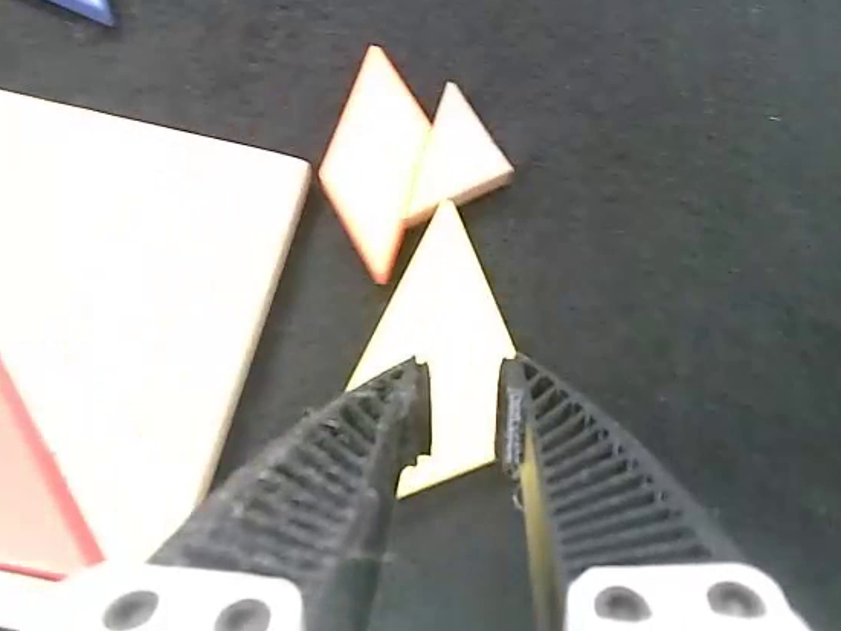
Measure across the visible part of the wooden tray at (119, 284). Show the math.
Real size ≈ 9.2 cm
Edge pixels: (71, 493), (155, 125)
Size in pixels = √((155 − 71)² + (493 − 125)²) = 377 px
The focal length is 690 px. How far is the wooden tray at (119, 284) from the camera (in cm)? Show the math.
Distance from the camera = focal length × real size / size in pixels = 690 × 9.2 / 377 = 16.8 cm
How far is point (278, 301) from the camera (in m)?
0.176
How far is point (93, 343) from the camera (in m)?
0.166
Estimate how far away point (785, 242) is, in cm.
20.0
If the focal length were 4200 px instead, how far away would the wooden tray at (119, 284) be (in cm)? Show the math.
Distance from the camera = focal length × real size / size in pixels = 4200 × 9.2 / 377 = 102.5 cm
